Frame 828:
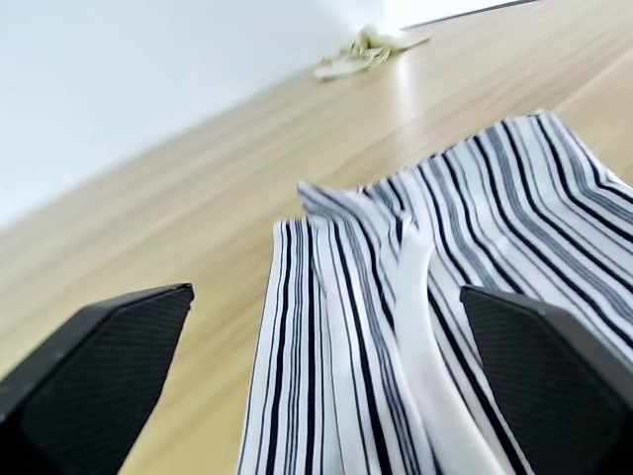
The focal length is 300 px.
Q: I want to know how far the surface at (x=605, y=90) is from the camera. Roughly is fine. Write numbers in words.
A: Twenty-eight centimetres
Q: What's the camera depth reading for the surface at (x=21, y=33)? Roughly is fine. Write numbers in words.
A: Forty-three centimetres
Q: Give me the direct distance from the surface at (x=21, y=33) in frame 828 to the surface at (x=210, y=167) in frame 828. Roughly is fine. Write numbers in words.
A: Thirty-five centimetres
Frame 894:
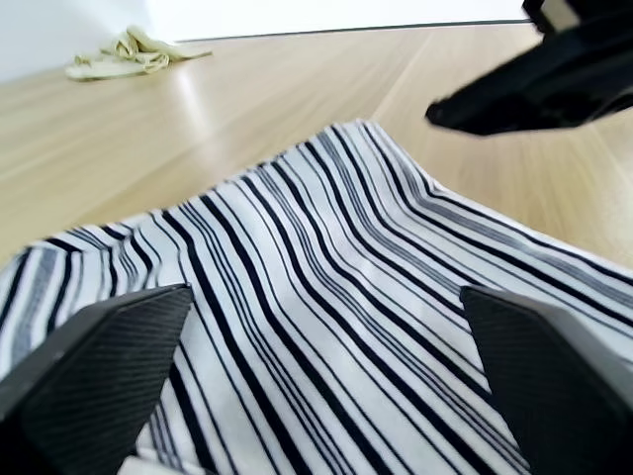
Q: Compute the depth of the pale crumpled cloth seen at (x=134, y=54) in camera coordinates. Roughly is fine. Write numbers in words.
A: Fifty-one centimetres
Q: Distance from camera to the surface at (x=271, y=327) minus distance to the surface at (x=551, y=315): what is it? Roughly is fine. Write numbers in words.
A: Five centimetres
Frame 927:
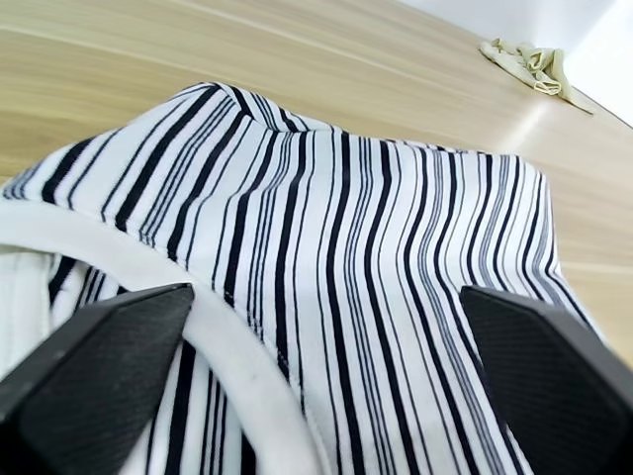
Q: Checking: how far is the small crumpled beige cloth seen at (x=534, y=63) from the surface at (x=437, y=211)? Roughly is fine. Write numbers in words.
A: Fifty-eight centimetres
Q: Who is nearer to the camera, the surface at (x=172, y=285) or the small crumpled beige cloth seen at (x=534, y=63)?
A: The surface at (x=172, y=285)
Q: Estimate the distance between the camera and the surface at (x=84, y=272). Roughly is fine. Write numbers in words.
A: Eleven centimetres
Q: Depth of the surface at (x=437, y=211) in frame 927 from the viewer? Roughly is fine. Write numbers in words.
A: Eighteen centimetres
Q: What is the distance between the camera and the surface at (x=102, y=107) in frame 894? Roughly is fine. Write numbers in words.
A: Thirty-six centimetres
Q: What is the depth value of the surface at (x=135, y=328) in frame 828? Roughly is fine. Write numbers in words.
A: Seven centimetres
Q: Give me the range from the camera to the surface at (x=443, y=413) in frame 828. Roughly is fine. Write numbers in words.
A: Thirteen centimetres
